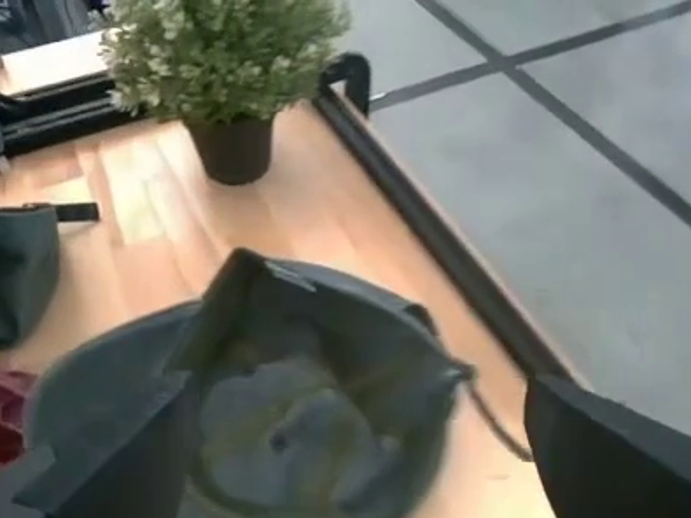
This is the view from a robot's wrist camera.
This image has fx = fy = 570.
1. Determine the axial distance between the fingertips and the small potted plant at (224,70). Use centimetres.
31.3
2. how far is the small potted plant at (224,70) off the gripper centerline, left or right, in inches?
left by 2.6
